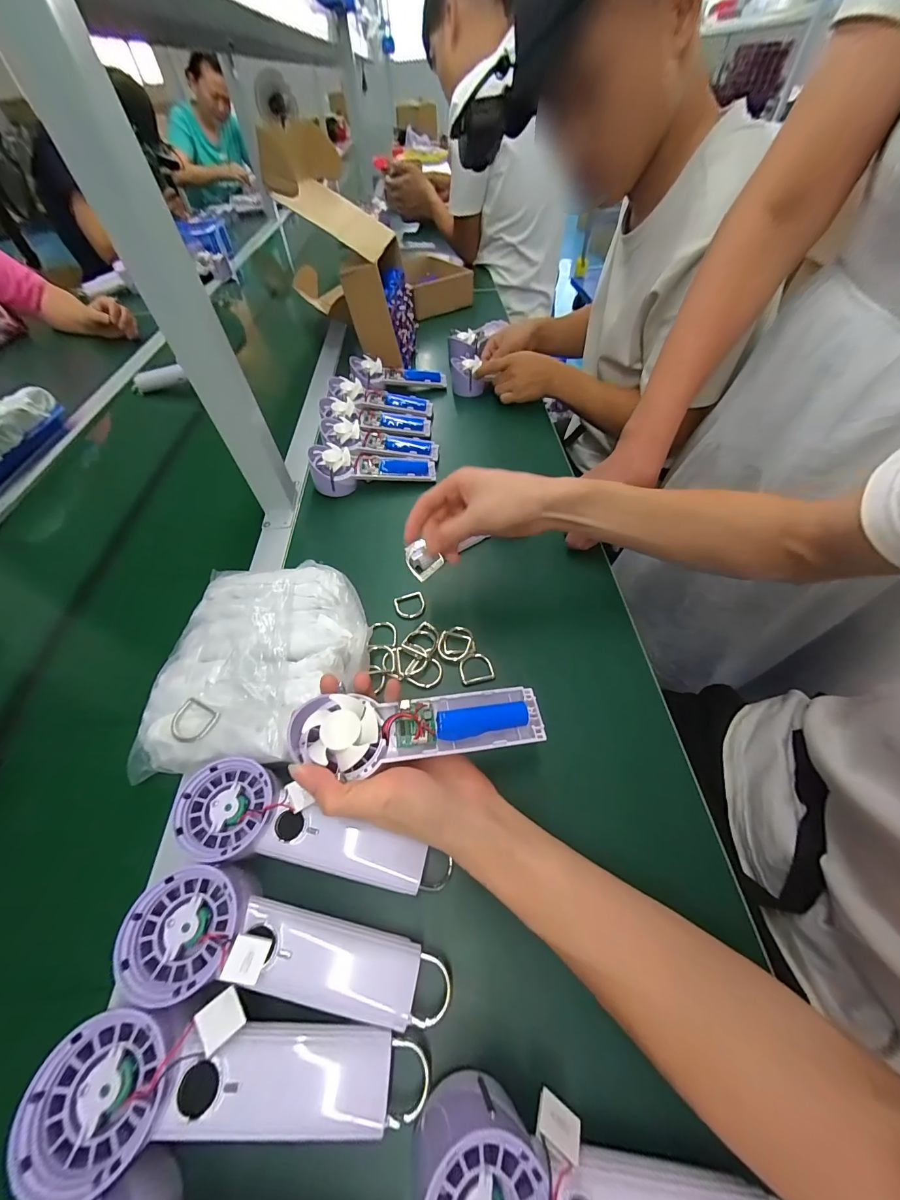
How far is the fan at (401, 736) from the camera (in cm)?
27.1
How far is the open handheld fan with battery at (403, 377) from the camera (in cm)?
71.3
